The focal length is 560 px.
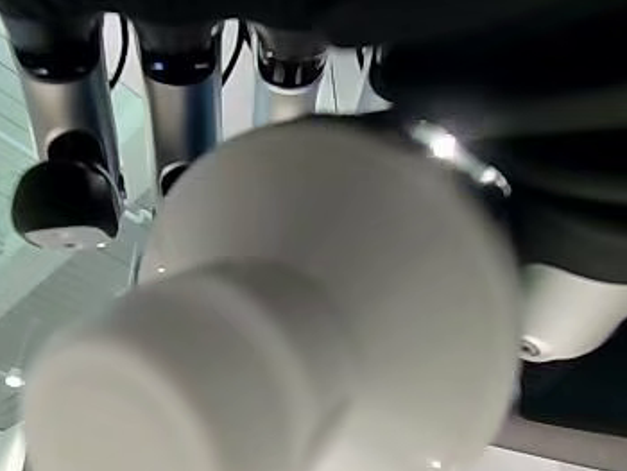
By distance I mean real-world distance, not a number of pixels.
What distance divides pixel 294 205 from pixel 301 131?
0.035 feet

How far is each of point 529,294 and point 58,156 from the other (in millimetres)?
91

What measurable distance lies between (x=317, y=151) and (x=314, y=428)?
0.125 feet

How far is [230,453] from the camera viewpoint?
49mm

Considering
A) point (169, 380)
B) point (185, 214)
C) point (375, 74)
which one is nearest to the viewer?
point (169, 380)

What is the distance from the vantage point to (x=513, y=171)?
0.07m

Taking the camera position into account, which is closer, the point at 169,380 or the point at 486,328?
the point at 169,380

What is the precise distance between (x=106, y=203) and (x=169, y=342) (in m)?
0.07

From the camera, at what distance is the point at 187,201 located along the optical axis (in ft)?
0.31

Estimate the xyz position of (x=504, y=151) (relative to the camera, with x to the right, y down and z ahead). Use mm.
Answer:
(23, -10, 73)

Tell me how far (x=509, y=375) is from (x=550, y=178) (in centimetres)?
3.3

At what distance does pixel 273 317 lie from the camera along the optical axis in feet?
0.20

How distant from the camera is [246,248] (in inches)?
3.32

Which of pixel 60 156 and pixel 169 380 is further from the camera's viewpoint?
pixel 60 156

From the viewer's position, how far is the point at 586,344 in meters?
0.10

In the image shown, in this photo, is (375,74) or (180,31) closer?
(375,74)

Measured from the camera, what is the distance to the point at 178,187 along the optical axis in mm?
95

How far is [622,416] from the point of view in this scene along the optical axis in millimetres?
166

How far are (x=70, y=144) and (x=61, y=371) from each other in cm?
7.1

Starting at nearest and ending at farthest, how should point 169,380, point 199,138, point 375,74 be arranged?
point 169,380, point 375,74, point 199,138

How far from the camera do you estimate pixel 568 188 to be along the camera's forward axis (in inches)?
2.78

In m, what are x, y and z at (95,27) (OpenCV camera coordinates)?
(-0.039, -0.037, 0.103)

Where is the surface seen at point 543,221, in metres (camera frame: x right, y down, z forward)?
(0.030, -0.002, 0.078)
